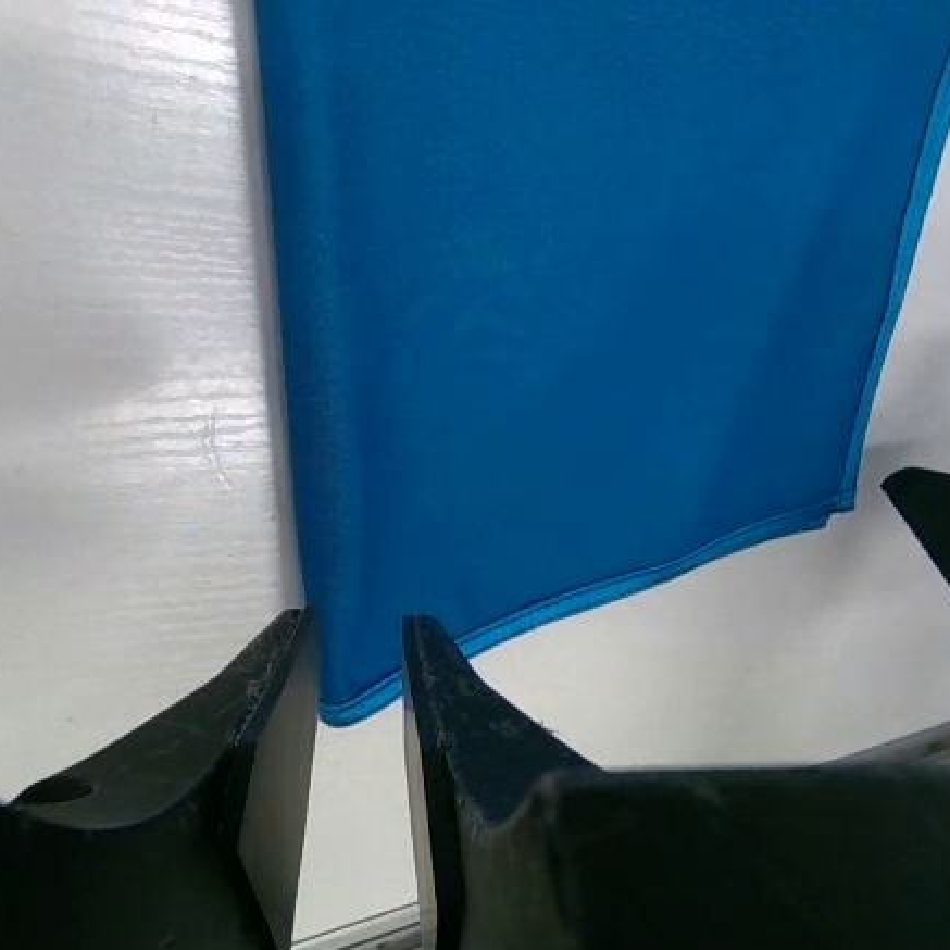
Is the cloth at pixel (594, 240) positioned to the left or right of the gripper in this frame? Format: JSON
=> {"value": "right"}
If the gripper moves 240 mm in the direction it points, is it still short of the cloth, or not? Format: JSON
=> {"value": false}
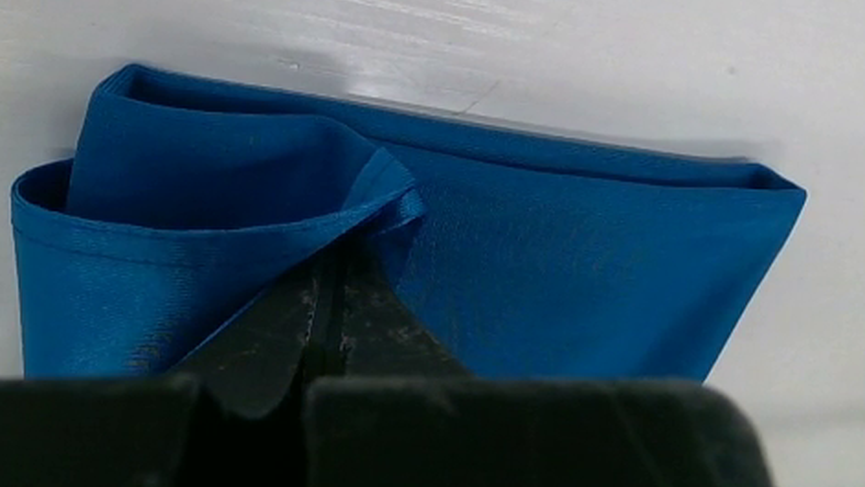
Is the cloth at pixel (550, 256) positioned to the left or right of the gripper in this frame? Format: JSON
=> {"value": "right"}
